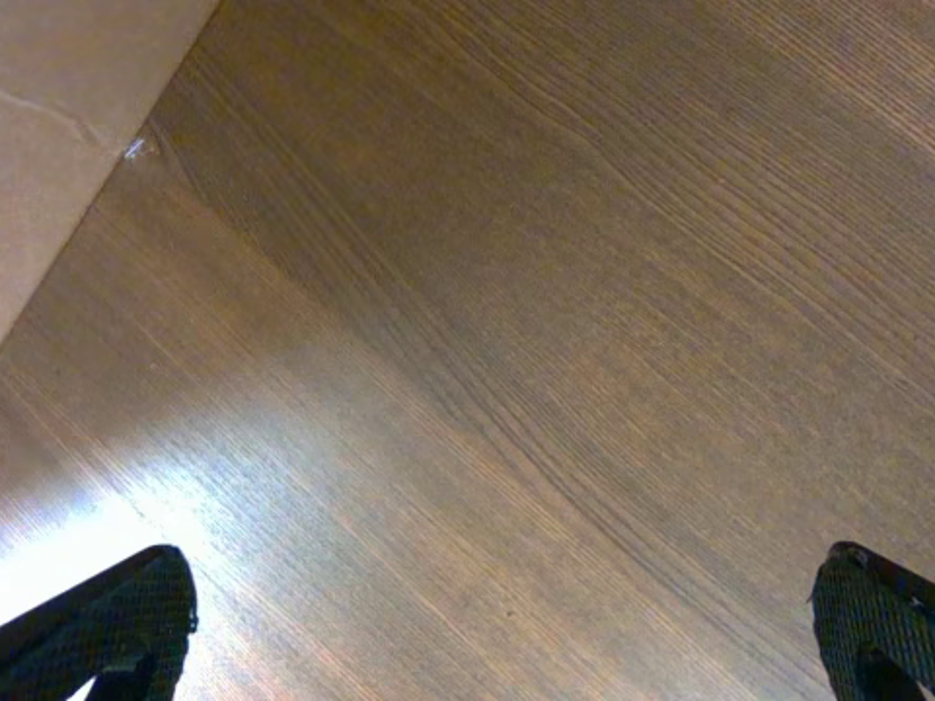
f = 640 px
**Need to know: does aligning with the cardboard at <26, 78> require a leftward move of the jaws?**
yes

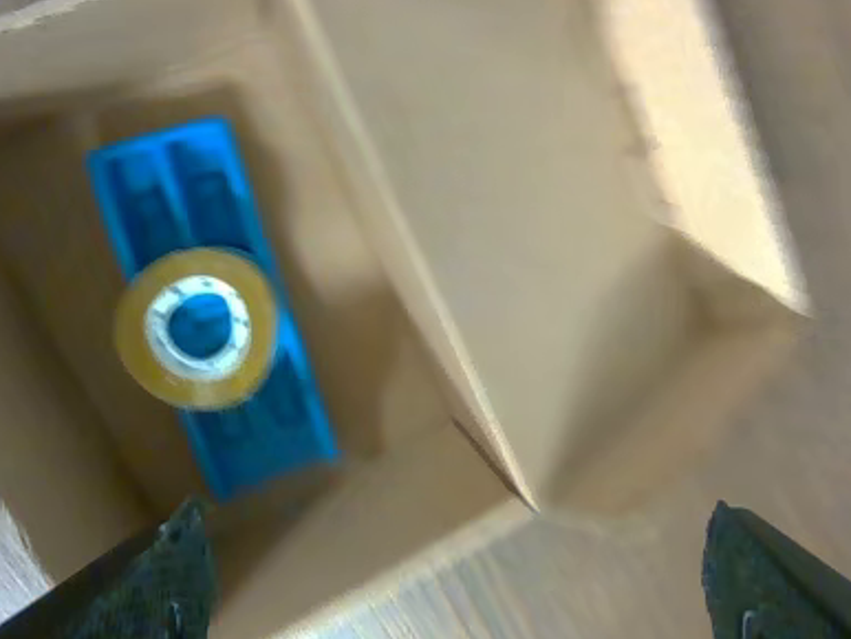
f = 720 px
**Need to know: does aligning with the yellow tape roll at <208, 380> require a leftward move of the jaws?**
yes

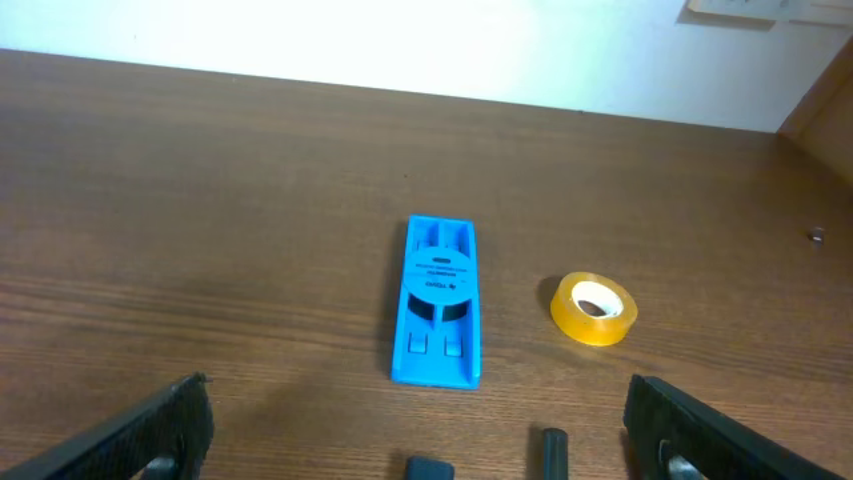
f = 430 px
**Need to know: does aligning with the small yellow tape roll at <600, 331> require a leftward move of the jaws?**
no

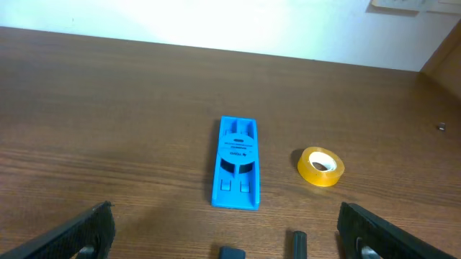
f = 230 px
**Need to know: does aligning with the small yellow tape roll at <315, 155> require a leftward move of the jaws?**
no

